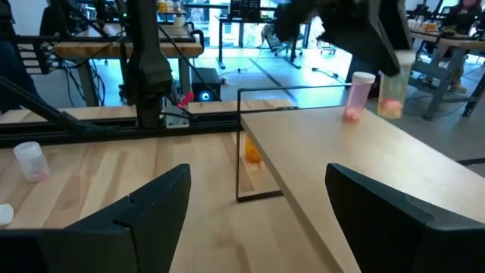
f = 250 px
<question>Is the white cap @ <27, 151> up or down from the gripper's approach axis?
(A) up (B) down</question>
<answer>B</answer>
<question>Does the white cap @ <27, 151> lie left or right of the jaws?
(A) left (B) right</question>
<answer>A</answer>
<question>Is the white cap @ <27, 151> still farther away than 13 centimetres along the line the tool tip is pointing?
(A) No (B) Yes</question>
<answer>B</answer>
